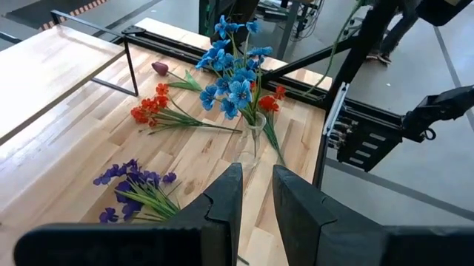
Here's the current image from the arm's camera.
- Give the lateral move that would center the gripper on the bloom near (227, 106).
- left: 2.6 cm
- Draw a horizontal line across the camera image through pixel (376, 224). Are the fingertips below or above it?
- above
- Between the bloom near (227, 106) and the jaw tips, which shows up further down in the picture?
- the jaw tips
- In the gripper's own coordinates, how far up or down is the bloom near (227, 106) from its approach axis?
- down: 2.0 cm
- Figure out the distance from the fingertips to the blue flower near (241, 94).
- roughly 21.1 cm
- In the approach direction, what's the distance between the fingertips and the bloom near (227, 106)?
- roughly 22.5 cm
